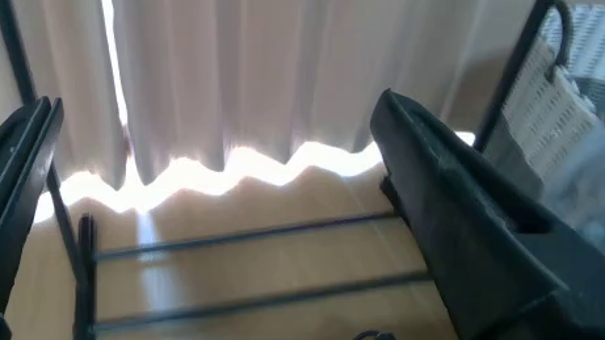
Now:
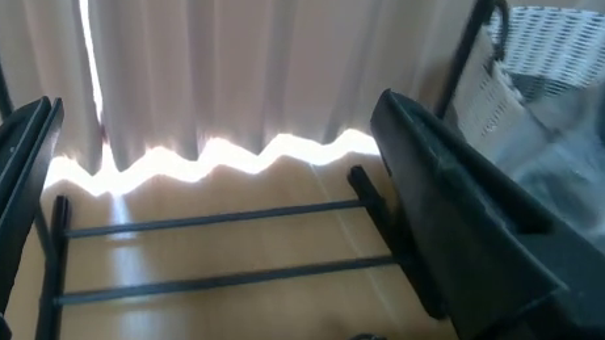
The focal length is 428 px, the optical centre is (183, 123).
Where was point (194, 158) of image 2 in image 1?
[220, 168]
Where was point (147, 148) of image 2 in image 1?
[171, 160]
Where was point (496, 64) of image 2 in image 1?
[558, 70]
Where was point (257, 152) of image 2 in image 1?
[284, 162]
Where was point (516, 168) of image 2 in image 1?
[600, 186]
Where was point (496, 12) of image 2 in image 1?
[554, 14]
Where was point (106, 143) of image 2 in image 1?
[130, 156]
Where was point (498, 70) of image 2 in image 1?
[561, 76]
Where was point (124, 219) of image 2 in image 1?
[152, 238]
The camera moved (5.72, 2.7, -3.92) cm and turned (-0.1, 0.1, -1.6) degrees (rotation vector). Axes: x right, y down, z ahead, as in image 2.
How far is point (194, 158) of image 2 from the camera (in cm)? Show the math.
Match in image 1: (220, 168)
Lens distortion: small
With the camera's turn undone = (220, 168) rotated by (0.1, -0.1, 1.6) degrees = (218, 168)
Parallax in x = 218 - 194 = 24 px
Pixels from centre = 218 - 183 = 35 px
Depth = (focal length * move right - pixels from centre * move ahead) / parallax = (428 * 5.72 - 35 * (-3.92)) / 24 = (2448.16 - (-137.2)) / 24 = 2585.36 / 24 = 107.7 cm
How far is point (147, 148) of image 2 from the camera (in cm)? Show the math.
Match in image 1: (171, 160)
Lens distortion: small
With the camera's turn undone = (171, 160) rotated by (0.1, -0.1, 1.6) degrees = (169, 159)
Parallax in x = 169 - 147 = 22 px
Pixels from centre = 169 - 183 = -14 px
Depth = (focal length * move right - pixels from centre * move ahead) / parallax = (428 * 5.72 - (-14) * (-3.92)) / 22 = (2448.16 - 54.88) / 22 = 2393.28 / 22 = 108.8 cm
